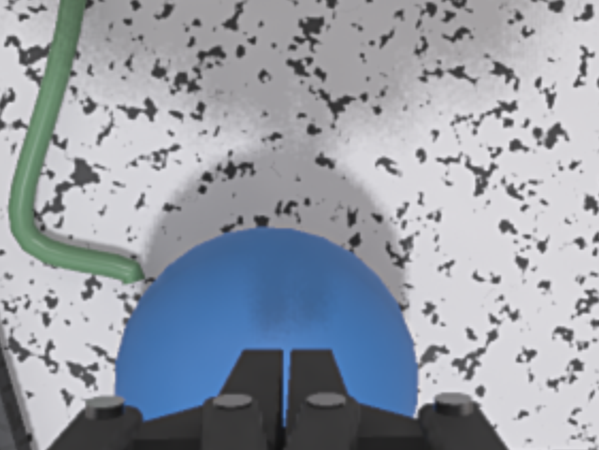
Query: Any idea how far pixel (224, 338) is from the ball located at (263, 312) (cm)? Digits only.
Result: 0.9
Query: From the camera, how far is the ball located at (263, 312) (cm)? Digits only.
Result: 19.4
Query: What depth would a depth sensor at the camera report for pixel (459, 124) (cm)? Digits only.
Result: 24.8
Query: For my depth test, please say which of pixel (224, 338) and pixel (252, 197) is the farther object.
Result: pixel (252, 197)
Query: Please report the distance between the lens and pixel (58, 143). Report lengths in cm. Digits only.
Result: 24.9
